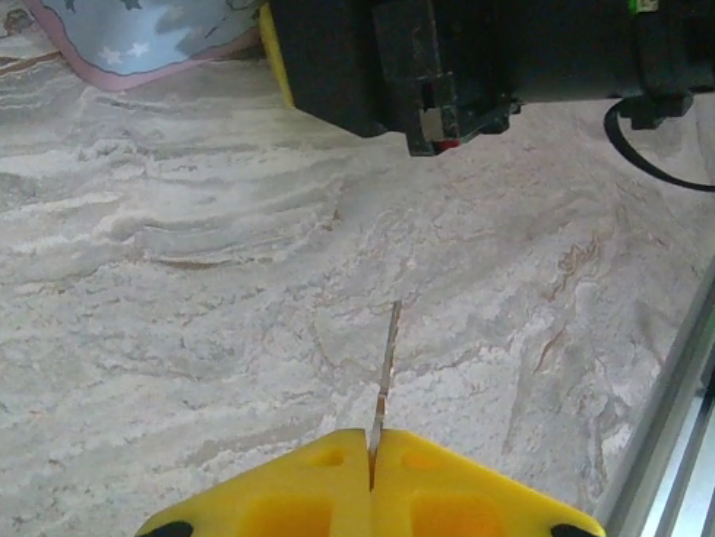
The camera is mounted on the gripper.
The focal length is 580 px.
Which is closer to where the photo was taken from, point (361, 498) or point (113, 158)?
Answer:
point (361, 498)
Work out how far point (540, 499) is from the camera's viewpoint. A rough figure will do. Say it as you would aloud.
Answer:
three inches
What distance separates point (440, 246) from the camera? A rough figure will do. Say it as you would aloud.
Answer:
ten inches
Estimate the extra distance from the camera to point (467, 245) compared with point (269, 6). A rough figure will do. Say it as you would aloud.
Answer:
four inches
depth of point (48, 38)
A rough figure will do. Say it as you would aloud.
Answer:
seven inches
